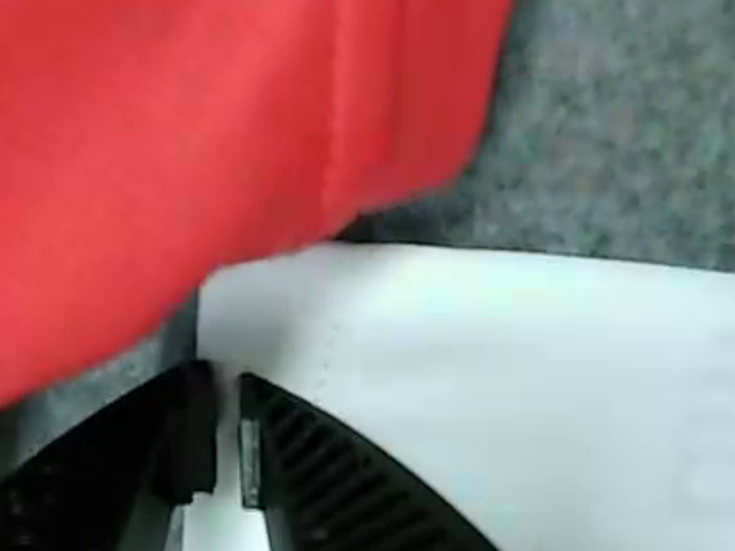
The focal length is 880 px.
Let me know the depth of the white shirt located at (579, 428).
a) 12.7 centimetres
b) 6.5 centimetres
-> a
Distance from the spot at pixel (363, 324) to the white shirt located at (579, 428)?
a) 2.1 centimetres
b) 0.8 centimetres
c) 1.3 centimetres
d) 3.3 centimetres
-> d
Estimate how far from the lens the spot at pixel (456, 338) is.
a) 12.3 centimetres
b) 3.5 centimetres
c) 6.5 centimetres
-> a
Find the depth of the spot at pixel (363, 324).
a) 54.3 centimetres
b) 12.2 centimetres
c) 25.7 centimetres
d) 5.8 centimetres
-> b
